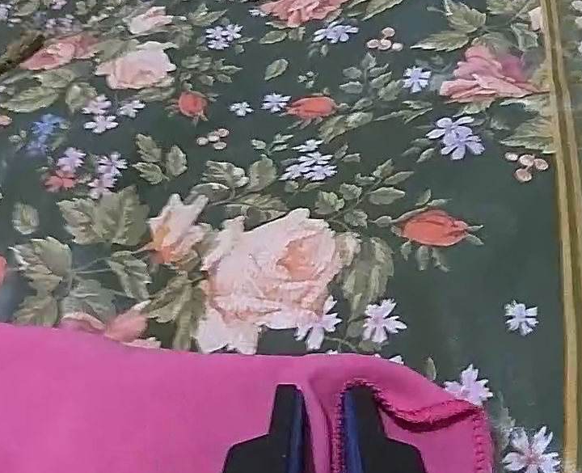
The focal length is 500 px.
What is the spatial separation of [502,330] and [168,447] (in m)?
0.09

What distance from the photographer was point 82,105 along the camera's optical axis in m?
0.24

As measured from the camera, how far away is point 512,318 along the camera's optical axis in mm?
126

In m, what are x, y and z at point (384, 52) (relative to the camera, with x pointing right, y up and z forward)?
(0.050, 0.102, 0.257)

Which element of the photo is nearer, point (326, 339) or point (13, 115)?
point (326, 339)

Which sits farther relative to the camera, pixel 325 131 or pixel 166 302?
pixel 325 131

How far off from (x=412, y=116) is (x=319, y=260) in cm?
9.2

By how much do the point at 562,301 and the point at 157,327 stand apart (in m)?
0.14

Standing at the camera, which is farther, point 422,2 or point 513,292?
point 422,2

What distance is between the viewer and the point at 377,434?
93 millimetres

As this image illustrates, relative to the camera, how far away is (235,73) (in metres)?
0.28

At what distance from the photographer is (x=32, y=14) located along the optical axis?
478mm

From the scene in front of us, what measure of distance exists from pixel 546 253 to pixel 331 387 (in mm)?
79

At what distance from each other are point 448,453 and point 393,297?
52 mm

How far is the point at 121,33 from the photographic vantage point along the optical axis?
30.1 centimetres

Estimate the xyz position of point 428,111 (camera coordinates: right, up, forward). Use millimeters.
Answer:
(60, 56, 210)

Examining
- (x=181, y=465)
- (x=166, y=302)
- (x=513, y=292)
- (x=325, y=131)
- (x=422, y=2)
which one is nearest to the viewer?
(x=181, y=465)

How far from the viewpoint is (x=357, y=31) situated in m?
0.28

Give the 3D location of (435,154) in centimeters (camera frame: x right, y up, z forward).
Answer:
(5.4, 3.1, 18.0)

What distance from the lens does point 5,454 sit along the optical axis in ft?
0.40

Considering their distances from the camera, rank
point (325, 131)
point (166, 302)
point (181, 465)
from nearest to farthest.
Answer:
1. point (181, 465)
2. point (166, 302)
3. point (325, 131)

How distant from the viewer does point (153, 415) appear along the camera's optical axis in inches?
4.66

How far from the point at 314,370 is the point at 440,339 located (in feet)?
0.12
